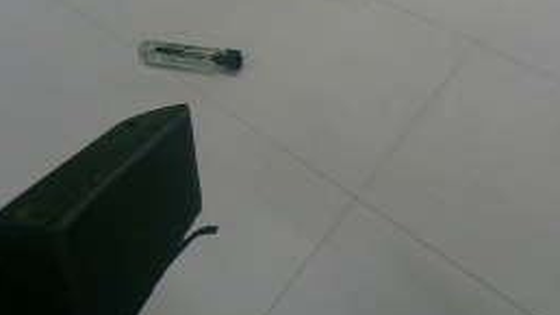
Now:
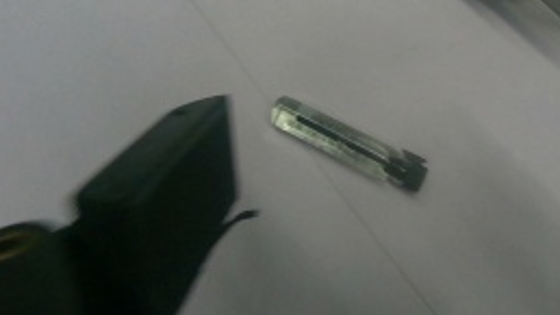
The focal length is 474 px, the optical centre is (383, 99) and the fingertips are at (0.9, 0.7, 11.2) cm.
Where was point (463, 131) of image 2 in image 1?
[263, 35]
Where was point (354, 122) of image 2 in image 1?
[193, 44]
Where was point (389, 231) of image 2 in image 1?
[222, 96]
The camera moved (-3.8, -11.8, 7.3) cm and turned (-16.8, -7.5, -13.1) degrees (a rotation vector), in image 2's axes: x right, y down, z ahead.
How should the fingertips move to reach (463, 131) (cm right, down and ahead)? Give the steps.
In image 1: (263, 35)
Lens distortion: small
With the camera's turn undone = (263, 35) rotated by (16.8, 7.5, 13.1) degrees = (354, -134)
Shift in y = -134 - 131 = -265 px
Pixels from centre = -134 - 99 = -233 px
Depth = (focal length * move down - pixels from centre * move ahead) / shift = (474 * (-11.8) - (-233) * 7.3) / (-265) = (-5593.2 - (-1700.9)) / (-265) = -3892.3 / (-265) = 14.7 cm
Right of the camera = (x - centre x) * depth / focal length = (463 - 383) * 14.7 / 474 = 2.5 cm
Down from the camera = (y - centre y) * depth / focal length = (131 - 99) * 14.7 / 474 = 1.0 cm
Offset = (right, down, depth) - fingertips = (2.5, 1.0, 14.7) - (0.9, 0.7, 11.2) = (1.6, 0.3, 3.5) cm
Between the fingers? no
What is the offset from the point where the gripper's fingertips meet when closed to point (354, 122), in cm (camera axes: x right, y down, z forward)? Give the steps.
In image 1: (193, 44)
Lens distortion: small
With the camera's turn undone = (193, 44) rotated by (16.8, 7.5, 13.1) degrees = (282, -138)
Shift in y = -138 - 122 = -260 px
Pixels from centre = -138 - 99 = -237 px
Depth = (focal length * move down - pixels from centre * move ahead) / shift = (474 * (-11.8) - (-237) * 7.3) / (-260) = (-5593.2 - (-1730.1)) / (-260) = -3863.1 / (-260) = 14.9 cm
Right of the camera = (x - centre x) * depth / focal length = (354 - 383) * 14.9 / 474 = -0.9 cm
Down from the camera = (y - centre y) * depth / focal length = (122 - 99) * 14.9 / 474 = 0.7 cm
Offset = (right, down, depth) - fingertips = (-0.9, 0.7, 14.9) - (0.9, 0.7, 11.2) = (-1.8, 0.0, 3.7) cm
Between the fingers? no
